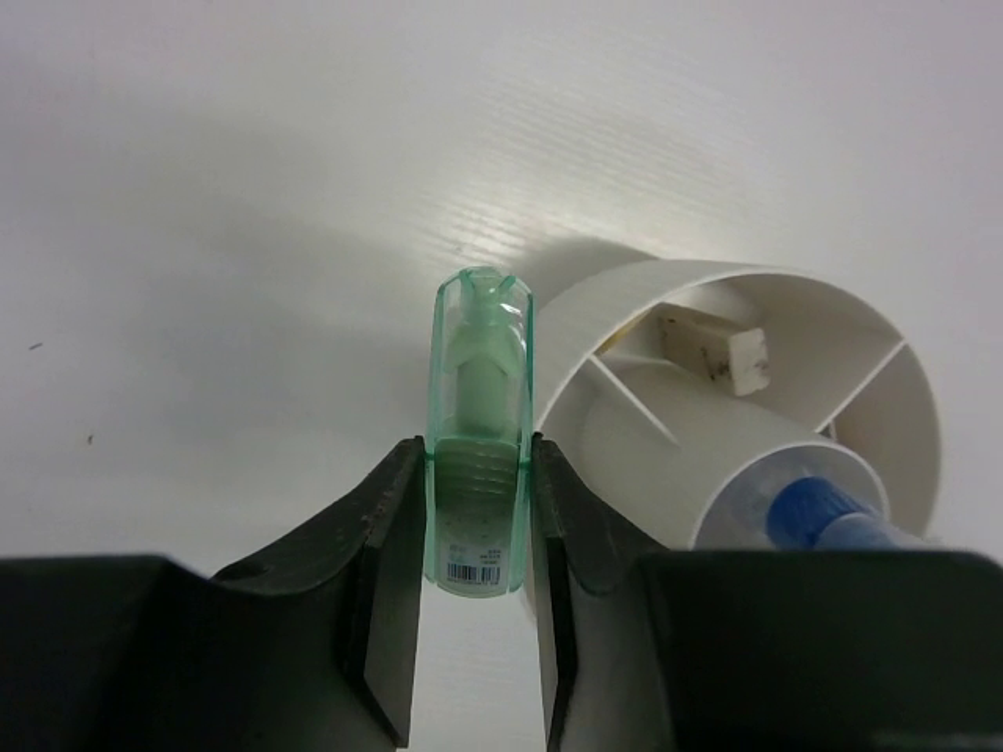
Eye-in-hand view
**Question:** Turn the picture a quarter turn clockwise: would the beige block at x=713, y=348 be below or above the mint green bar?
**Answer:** below

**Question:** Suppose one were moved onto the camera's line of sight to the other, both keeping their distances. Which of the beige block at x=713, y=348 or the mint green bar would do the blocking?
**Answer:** the mint green bar

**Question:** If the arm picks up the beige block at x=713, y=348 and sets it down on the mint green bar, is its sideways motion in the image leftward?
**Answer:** yes

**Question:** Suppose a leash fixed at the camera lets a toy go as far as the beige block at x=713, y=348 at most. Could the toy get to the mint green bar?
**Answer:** yes

